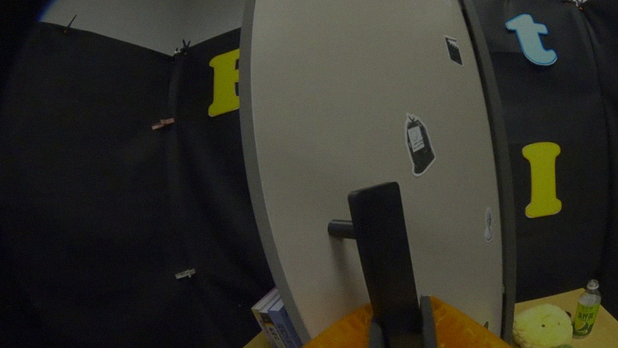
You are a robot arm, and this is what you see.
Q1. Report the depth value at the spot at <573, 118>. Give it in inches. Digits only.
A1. 25.5

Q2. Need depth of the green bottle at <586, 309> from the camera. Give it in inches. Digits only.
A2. 13.1

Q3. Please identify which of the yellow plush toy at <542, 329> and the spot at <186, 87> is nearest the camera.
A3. yellow plush toy at <542, 329>

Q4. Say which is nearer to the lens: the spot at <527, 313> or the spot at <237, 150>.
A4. spot at <527, 313>

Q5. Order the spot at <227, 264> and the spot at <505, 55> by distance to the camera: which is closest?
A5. spot at <505, 55>

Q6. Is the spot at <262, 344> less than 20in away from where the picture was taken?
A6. No

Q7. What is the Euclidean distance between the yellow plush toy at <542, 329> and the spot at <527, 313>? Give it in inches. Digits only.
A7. 3.3

